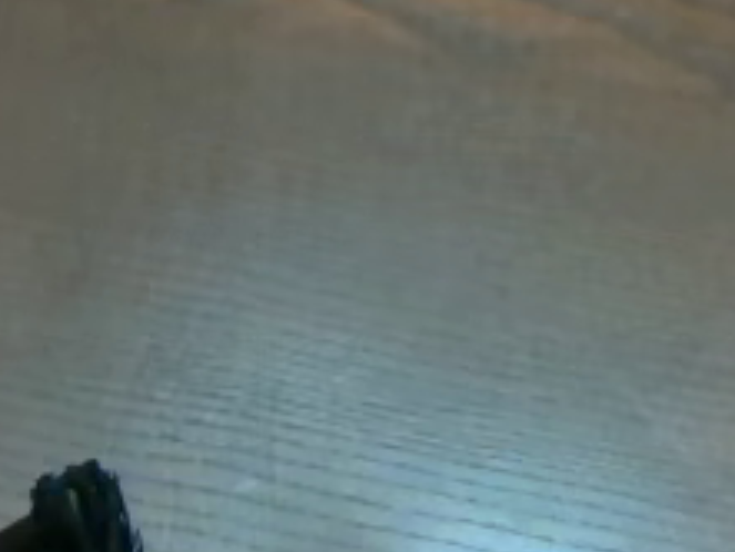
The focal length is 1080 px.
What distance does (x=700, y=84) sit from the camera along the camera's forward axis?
0.301 meters

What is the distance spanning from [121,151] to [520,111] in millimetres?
114

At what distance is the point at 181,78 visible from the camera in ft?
1.051

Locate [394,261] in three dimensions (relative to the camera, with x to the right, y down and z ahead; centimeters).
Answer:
(0.9, -0.5, 32.1)

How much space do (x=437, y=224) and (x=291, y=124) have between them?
0.051 meters

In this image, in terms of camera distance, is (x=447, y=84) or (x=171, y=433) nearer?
(x=447, y=84)

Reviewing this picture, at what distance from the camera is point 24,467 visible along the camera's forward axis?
346 millimetres

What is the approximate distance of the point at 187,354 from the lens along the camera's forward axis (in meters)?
0.334

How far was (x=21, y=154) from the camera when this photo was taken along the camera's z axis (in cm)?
33.0

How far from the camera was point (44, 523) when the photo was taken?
0.320 ft

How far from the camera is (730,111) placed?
30.1 centimetres

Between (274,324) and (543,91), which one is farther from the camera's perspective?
(274,324)

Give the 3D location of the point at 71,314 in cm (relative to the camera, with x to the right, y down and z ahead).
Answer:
(-8.3, 1.0, 33.6)

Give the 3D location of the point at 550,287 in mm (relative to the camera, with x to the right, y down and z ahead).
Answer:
(54, 3, 317)

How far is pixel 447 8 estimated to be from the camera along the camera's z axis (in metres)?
0.307

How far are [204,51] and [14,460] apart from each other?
13.2cm

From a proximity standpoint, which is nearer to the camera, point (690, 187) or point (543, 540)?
point (690, 187)

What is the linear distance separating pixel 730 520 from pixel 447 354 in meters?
0.100

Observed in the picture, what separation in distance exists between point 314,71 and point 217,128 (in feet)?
0.105

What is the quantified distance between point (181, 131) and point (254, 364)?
0.071 m

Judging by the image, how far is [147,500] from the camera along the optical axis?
1.126 feet
